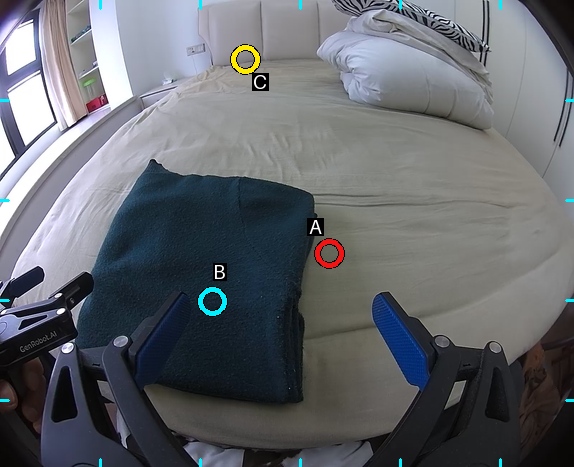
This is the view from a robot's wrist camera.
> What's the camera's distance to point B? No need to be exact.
0.17 m.
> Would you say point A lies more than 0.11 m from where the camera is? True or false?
True.
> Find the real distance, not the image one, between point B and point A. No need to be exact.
0.12 m.
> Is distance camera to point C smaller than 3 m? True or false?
True.
